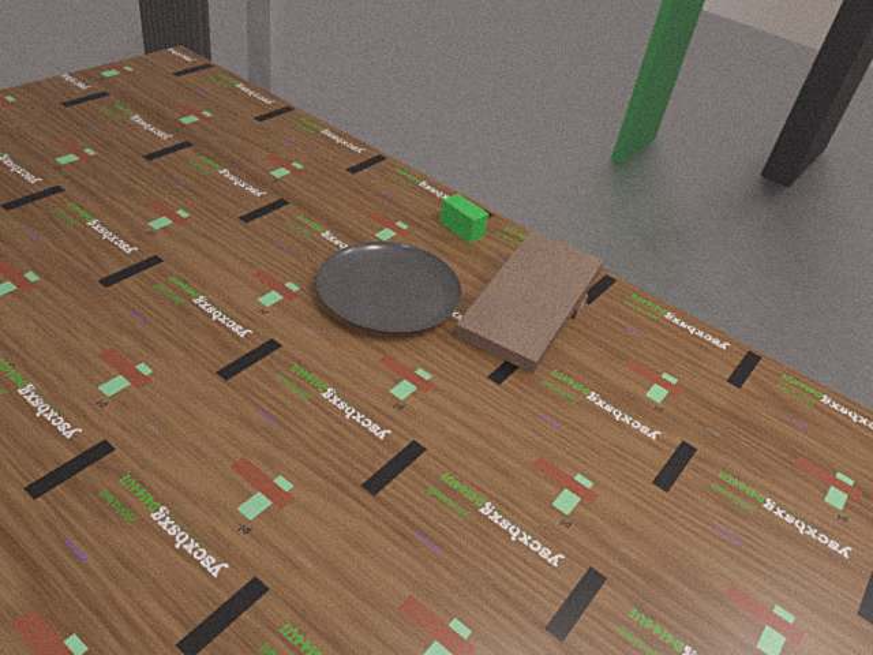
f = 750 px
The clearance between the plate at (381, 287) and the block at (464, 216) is 72 millimetres.
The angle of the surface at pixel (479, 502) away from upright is 90°.
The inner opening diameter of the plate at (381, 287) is 159 millimetres.
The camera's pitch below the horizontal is 40°.
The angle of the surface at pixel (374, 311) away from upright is 90°.
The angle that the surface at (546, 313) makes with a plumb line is 82°.
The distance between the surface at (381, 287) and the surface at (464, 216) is 157 millimetres.
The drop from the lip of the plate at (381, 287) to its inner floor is 12 millimetres.
